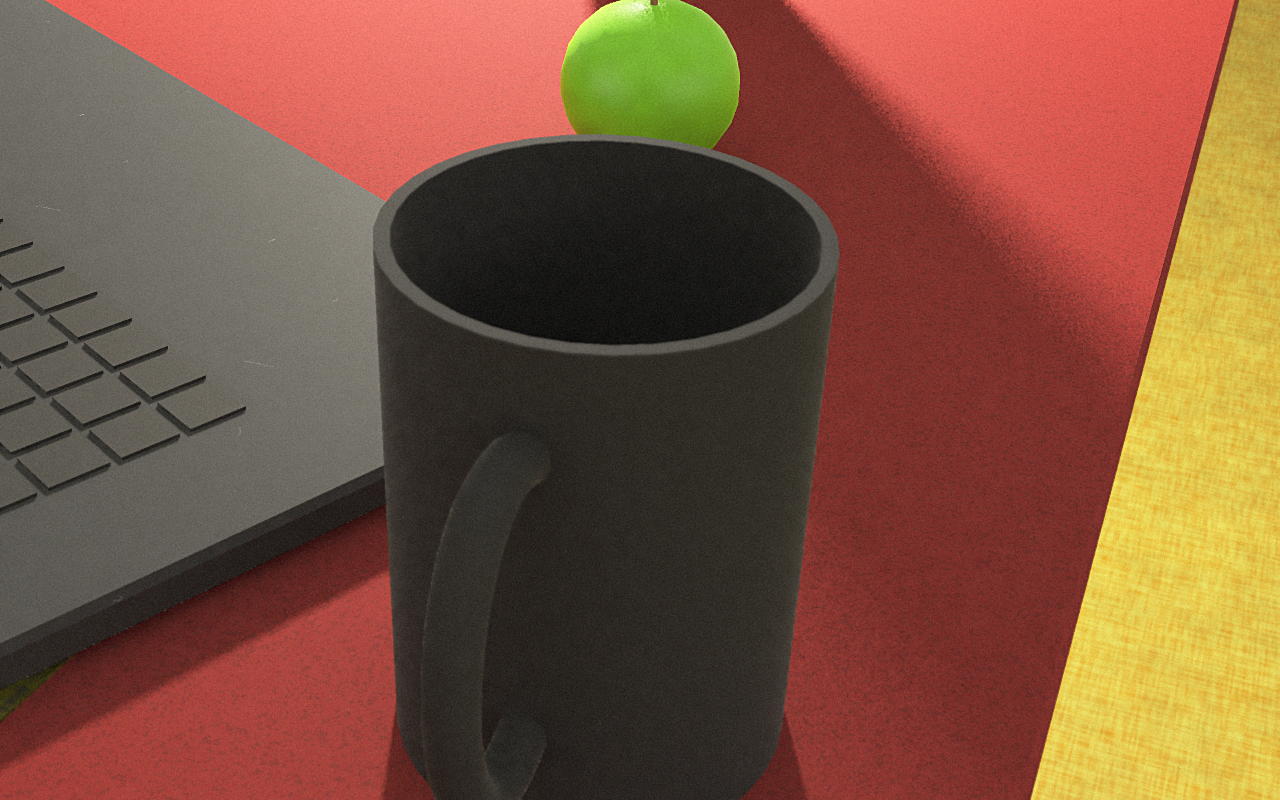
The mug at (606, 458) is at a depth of 27.9 centimeters.
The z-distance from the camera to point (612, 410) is 27.3 centimeters.
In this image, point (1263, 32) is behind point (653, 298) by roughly 210.5 centimeters.
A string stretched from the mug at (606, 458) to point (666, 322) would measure 8.1 centimeters.
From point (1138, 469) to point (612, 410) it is 132.4 centimeters.
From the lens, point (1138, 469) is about 151.6 centimeters away.
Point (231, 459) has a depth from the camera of 41.1 centimeters.
